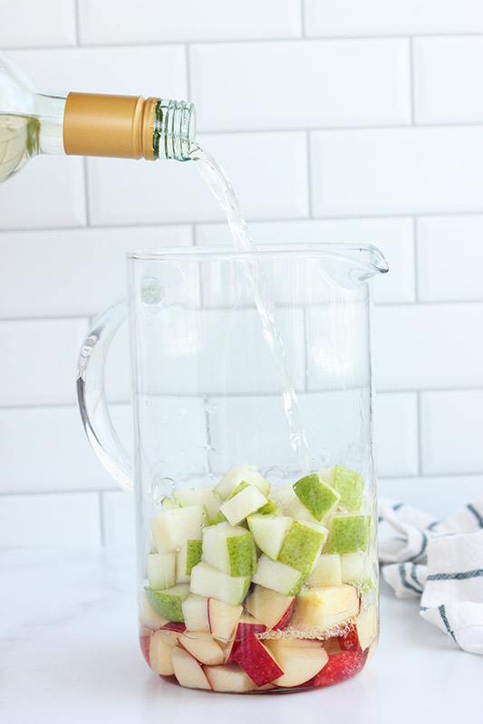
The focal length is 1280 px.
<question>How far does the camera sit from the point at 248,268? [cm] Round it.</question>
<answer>64 cm or so.</answer>
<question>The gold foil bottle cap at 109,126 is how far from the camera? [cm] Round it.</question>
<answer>That's 69 cm.</answer>
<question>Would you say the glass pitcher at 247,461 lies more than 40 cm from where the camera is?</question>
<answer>yes</answer>
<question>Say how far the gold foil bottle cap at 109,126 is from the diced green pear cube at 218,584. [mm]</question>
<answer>I'd say 251 mm.</answer>
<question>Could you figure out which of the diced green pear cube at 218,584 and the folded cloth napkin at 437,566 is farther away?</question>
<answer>I'd go with the folded cloth napkin.</answer>
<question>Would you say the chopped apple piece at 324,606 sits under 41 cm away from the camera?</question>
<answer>no</answer>
